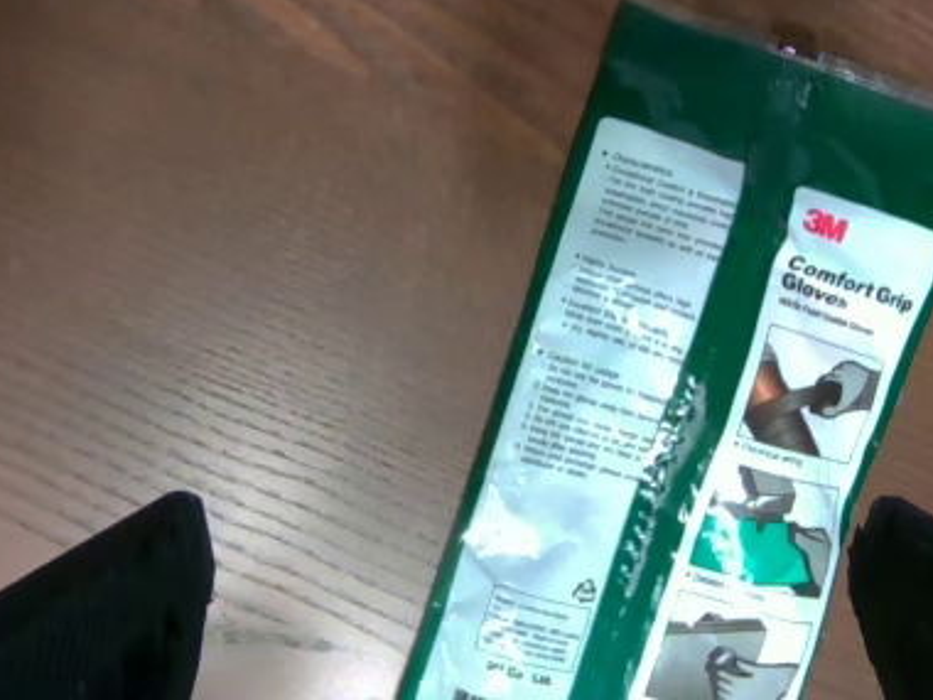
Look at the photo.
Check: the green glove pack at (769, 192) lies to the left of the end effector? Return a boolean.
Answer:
false
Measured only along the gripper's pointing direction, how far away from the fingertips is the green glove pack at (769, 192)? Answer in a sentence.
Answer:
The gripper's remaining advance to be level with the green glove pack at (769, 192) is 0.175 m.
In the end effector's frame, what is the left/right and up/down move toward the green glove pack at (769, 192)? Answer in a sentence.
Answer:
Aligning the claw with the green glove pack at (769, 192) in the gripper's frame takes 0.081 m to the right and 0.024 m down.
